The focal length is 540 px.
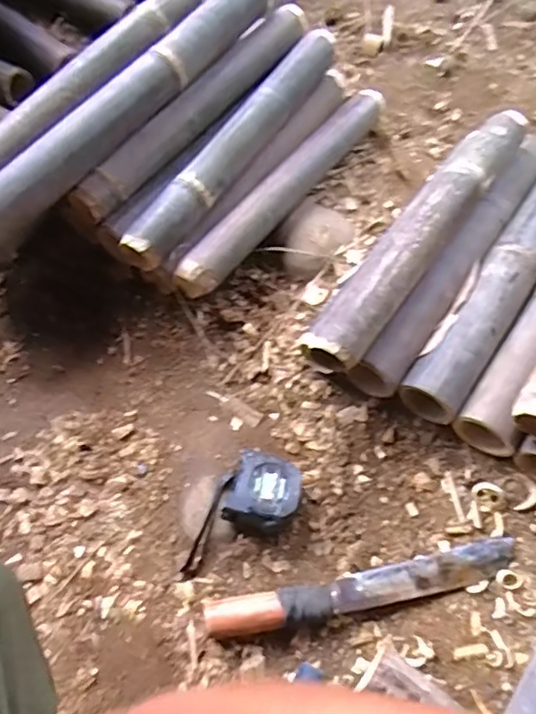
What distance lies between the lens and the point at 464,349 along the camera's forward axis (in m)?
0.638

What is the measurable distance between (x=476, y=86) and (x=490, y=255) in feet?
1.382

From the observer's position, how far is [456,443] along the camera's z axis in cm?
67.0

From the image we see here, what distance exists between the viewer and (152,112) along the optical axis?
2.394 ft

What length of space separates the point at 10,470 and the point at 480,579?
561 mm

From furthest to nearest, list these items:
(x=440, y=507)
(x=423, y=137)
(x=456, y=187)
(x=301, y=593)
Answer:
1. (x=423, y=137)
2. (x=456, y=187)
3. (x=440, y=507)
4. (x=301, y=593)

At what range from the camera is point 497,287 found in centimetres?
67.1

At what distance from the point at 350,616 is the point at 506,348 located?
0.360 meters

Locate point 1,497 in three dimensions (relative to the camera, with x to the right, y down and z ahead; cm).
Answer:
(-32.1, 16.9, 65.4)

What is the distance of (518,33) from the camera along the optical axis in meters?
0.993

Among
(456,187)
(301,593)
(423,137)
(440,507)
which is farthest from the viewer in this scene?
(423,137)

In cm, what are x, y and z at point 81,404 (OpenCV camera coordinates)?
(-24.2, 6.1, 70.4)

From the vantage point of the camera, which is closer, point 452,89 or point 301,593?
point 301,593

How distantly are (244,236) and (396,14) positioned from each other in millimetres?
616

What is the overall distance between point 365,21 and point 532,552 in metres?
0.938

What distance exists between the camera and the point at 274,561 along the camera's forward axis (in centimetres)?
61.3

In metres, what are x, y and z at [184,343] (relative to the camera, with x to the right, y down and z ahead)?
(-0.114, -0.019, 0.748)

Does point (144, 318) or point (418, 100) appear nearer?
point (144, 318)

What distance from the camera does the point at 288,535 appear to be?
0.625 meters

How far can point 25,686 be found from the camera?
38.7 centimetres

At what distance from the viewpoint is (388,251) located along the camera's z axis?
66.6 cm

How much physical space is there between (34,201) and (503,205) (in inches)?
24.13

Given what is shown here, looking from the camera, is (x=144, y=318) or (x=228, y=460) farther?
(x=144, y=318)
